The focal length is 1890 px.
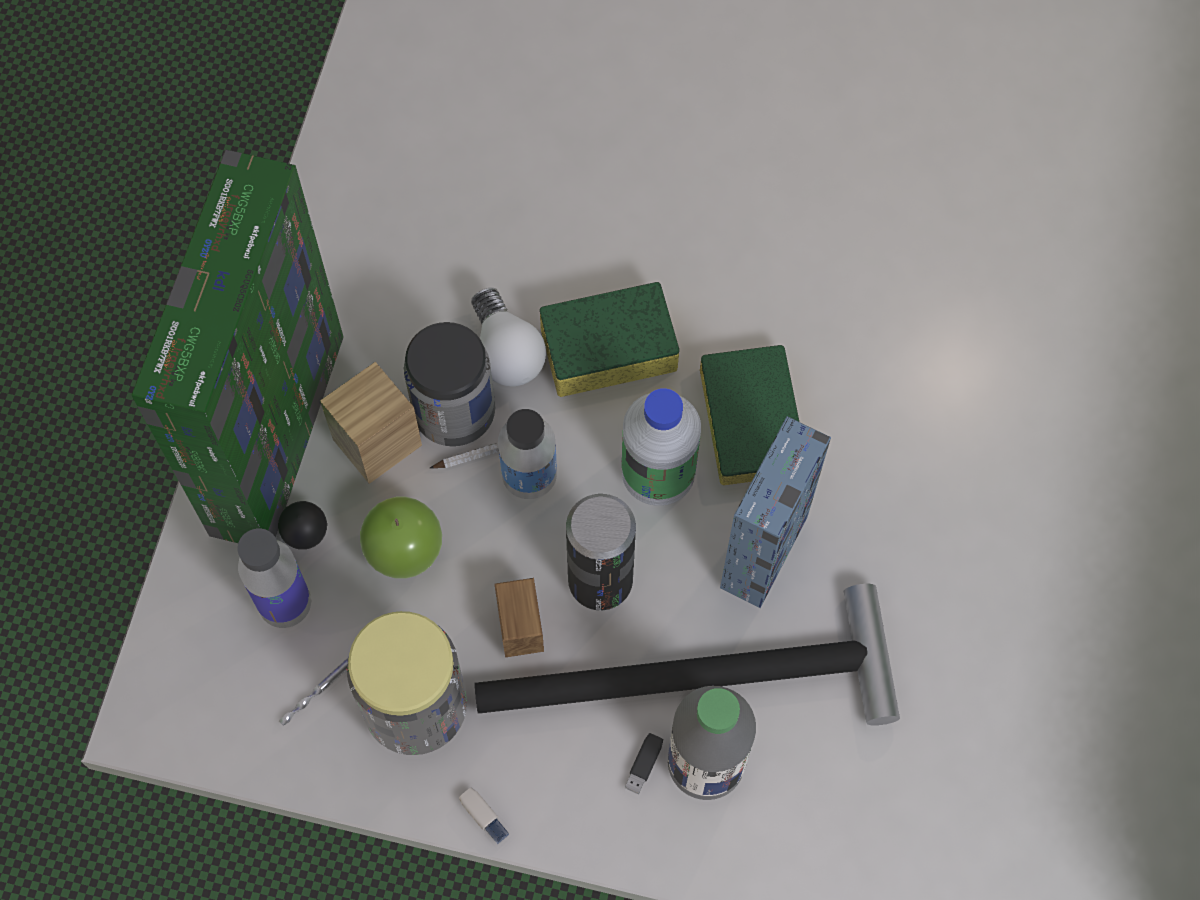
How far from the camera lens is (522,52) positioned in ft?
5.730

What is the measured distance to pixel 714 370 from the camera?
1.593 metres

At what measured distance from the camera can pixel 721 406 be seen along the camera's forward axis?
158.0cm

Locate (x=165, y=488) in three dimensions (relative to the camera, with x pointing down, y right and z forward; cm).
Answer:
(4.7, -53.6, 233.0)

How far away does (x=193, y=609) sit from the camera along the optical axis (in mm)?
1539

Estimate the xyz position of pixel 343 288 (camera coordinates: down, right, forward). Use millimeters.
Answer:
(-141, -224, 1652)

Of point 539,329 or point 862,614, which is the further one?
point 539,329

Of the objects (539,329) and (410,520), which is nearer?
(410,520)

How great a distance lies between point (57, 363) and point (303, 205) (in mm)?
1087

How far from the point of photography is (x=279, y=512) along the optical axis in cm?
155.6

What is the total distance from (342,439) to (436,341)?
118 mm

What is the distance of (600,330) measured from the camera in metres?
1.591

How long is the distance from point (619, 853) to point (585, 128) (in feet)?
2.150

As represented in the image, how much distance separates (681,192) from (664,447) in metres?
0.311

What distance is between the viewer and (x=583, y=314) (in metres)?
1.597

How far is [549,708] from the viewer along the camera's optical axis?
1508 millimetres

